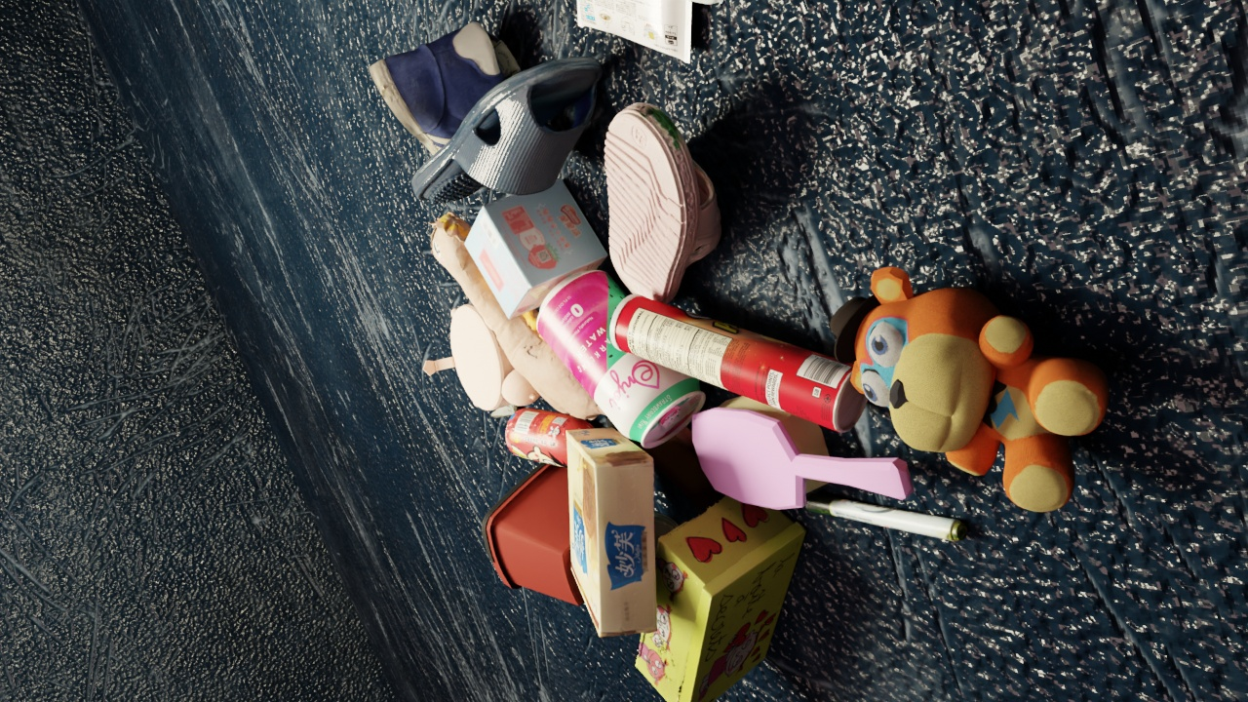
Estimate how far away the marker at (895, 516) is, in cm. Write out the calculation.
Edges: (806, 503), (965, 532)
True size parallel to the image plane ≈ 12.6 cm
Size in the image = √((965 - 806)² + (532 - 503)²) = 162 px
Focal length ≈ 890 px
Depth = focal length · true size / size in the image = 890 · 12.6 / 162 = 69.2 cm
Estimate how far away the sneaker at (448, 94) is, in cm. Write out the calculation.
Edges: (396, 118), (485, 31)
True size parallel to the image plane ≈ 12.6 cm
Size in the image = √((485 - 396)² + (118 - 31)²) = 124 px
Depth = focal length · true size / size in the image = 890 · 12.6 / 124 = 90.4 cm
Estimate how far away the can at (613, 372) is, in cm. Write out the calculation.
Edges: (556, 285), (678, 431)
True size parallel to the image plane ≈ 17.8 cm
Size in the image = √((678 - 556)² + (431 - 285)²) = 190 px
Depth = focal length · true size / size in the image = 890 · 17.8 / 190 = 83.4 cm
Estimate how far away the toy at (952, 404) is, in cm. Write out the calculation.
Edges: (845, 302), (1087, 434)
True size parallel to the image plane ≈ 16.8 cm
Size in the image = √((1087 - 845)² + (434 - 302)²) = 276 px
Depth = focal length · true size / size in the image = 890 · 16.8 / 276 = 54.2 cm
